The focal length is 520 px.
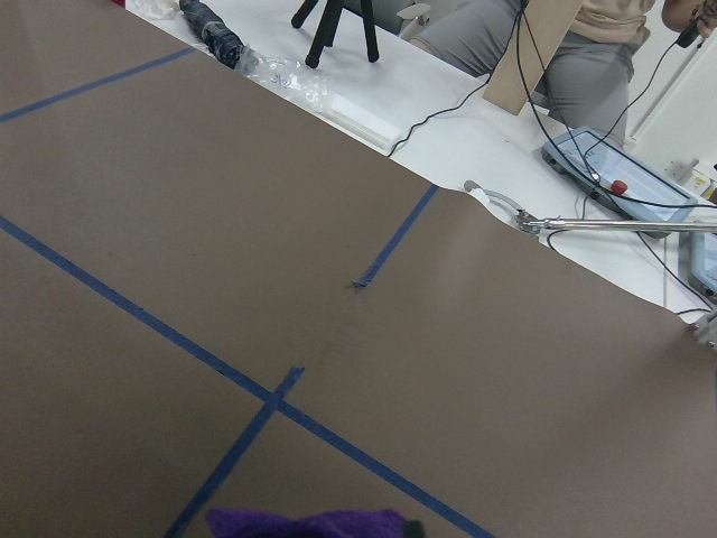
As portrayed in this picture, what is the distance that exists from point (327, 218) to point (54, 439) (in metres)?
0.340

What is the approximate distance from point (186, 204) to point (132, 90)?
0.211 m

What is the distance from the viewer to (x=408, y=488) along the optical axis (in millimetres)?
400

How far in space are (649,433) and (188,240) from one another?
1.602 ft

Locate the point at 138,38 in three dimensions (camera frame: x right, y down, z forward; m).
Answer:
(-0.307, -0.325, 0.724)

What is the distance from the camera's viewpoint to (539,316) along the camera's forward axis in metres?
0.582

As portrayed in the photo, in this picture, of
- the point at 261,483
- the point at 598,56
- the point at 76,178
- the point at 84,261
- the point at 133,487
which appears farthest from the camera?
the point at 598,56

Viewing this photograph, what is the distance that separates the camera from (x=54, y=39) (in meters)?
0.660

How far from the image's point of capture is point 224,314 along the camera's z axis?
1.502 feet

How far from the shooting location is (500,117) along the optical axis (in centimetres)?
116.6

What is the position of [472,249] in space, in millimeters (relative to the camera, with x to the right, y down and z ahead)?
(136, -27, 627)

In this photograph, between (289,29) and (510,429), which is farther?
(289,29)

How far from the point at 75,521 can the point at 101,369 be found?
10.9cm

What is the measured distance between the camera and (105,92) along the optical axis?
62.0cm

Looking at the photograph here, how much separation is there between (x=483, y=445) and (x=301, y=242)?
0.265 m

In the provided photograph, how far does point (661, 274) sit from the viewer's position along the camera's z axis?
92.2cm

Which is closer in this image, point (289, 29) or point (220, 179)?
point (220, 179)

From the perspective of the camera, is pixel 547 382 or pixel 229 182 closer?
pixel 547 382

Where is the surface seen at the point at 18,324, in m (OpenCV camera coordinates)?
(-0.260, 0.040, 0.396)

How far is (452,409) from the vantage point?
1.513 feet

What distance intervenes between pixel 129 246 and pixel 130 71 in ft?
1.016

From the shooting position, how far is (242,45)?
0.932 m

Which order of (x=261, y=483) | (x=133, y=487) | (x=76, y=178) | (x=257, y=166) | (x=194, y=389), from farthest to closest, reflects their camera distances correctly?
(x=257, y=166), (x=76, y=178), (x=194, y=389), (x=261, y=483), (x=133, y=487)
